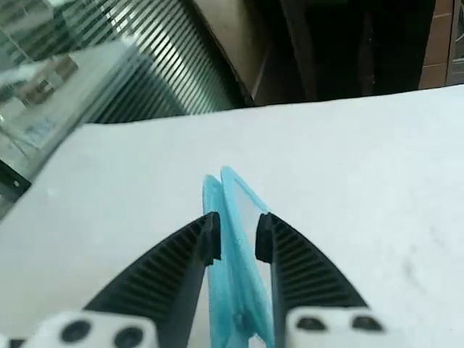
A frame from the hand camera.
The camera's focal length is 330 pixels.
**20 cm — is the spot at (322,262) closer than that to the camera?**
Yes.

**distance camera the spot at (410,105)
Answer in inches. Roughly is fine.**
17 in or so.

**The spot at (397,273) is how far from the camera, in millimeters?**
Maybe 314 mm.

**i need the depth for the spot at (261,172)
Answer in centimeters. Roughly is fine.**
Its depth is about 45 cm.

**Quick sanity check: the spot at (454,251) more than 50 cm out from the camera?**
No.

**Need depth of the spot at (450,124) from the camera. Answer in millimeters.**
The camera is 385 mm from the spot at (450,124).

